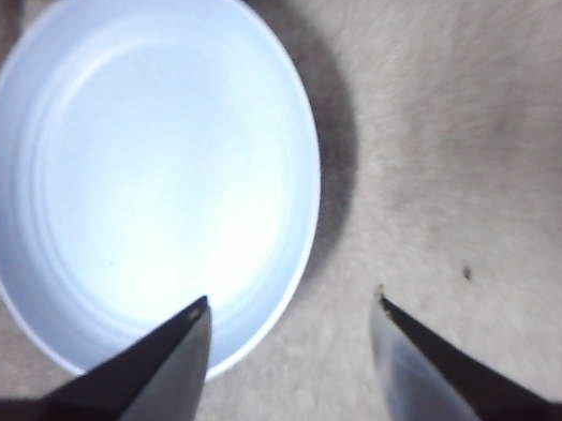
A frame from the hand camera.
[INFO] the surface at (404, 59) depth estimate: 21.9 centimeters
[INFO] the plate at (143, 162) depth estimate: 26.7 centimeters
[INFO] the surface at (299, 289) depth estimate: 23.2 centimeters
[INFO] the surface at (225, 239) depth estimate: 24.5 centimeters
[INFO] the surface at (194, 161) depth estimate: 25.4 centimeters
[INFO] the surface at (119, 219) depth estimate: 27.2 centimeters
